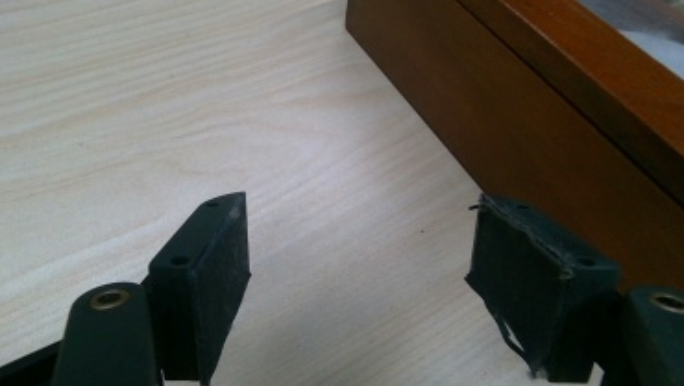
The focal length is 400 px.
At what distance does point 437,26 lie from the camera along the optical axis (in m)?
0.144

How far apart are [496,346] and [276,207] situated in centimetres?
8.6

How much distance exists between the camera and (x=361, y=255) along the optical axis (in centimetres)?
13.8

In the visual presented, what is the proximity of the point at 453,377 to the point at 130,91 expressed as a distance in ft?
0.535

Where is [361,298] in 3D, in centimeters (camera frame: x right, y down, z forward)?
(0.6, 3.4, 13.0)

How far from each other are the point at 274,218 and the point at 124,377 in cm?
9.5

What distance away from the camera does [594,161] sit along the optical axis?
112 millimetres

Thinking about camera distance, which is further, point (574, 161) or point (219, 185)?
point (219, 185)

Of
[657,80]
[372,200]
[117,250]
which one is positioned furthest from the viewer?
[372,200]

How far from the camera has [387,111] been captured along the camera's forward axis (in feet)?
0.571

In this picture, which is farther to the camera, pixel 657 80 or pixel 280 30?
pixel 280 30

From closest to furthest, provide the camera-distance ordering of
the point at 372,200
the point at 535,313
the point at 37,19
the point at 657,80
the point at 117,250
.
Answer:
the point at 535,313, the point at 657,80, the point at 117,250, the point at 372,200, the point at 37,19

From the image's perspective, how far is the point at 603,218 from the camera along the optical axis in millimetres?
116

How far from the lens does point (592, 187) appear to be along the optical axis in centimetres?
11.5

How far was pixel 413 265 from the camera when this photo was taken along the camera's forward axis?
0.138m

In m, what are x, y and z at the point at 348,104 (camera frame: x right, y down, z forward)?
(0.003, -0.038, 0.174)

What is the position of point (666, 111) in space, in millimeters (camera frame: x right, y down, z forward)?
(79, -20, 100)

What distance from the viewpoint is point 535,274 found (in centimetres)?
7.5

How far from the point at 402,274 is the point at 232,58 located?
12.2 centimetres

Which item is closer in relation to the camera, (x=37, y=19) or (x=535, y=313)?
(x=535, y=313)

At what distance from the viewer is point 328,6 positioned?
0.683 feet

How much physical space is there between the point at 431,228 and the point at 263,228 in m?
0.060

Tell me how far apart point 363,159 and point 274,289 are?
62mm
